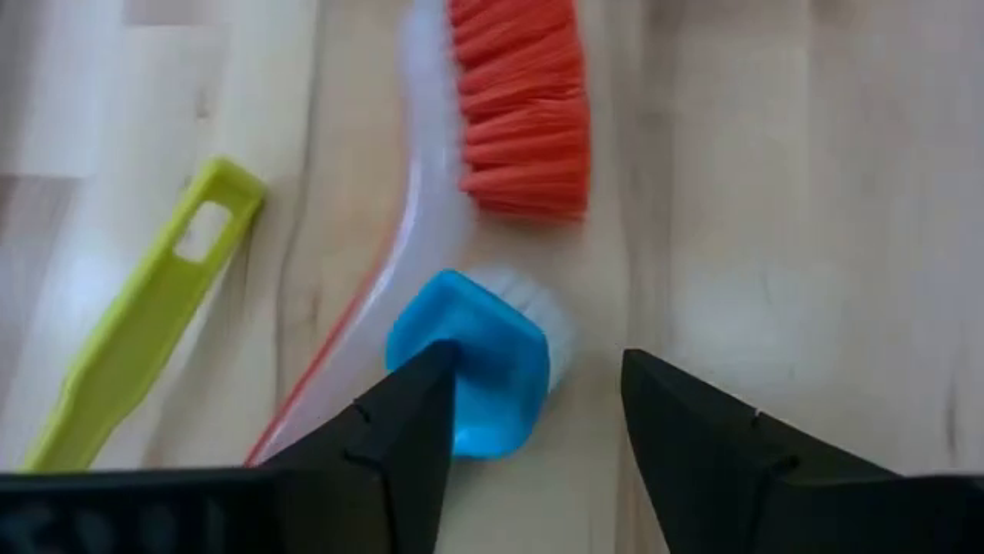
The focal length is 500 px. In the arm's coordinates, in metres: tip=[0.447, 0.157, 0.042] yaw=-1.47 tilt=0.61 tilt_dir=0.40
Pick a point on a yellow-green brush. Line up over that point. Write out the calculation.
Yellow-green brush: pixel (146, 314)
Spot straight below the gripper: (542, 368)
Offset right in the image ≈ -0.113 m
Offset up in the image ≈ 0.016 m
Image right, in the arm's axes = (cos(yaw), sin(yaw)) = (cos(-1.47), sin(-1.47)) = (0.101, -0.995)
Image up, in the arm's axes = (-sin(yaw), cos(yaw)) = (0.995, 0.101)
Move = offset right × image right + offset up × image up = -0.113 × (0.101, -0.995) + 0.016 × (0.995, 0.101) = (0.005, 0.114) m
Target = tip + move = (0.447, 0.157) + (0.005, 0.114) = (0.452, 0.271) m
Distance to move = √(0.005² + 0.114²) = 0.114 m
Lined up already (within 0.02 m)? 0.114 ≥ 0.02, so no
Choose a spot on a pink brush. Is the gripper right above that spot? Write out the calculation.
Pink brush: pixel (521, 108)
Spot straight below the gripper: (542, 368)
Offset right in the image ≈ -0.005 m
Offset up in the image ≈ 0.069 m
Image right, in the arm's axes = (cos(yaw), sin(yaw)) = (cos(-1.47), sin(-1.47)) = (0.101, -0.995)
Image up, in the arm's axes = (-sin(yaw), cos(yaw)) = (0.995, 0.101)
Move = offset right × image right + offset up × image up = -0.005 × (0.101, -0.995) + 0.069 × (0.995, 0.101) = (0.068, 0.012) m
Target = tip + move = (0.447, 0.157) + (0.068, 0.012) = (0.515, 0.169) m
Distance to move = √(0.068² + 0.012²) = 0.069 m
Lined up (within 0.02 m)? 0.069 ≥ 0.02, so no
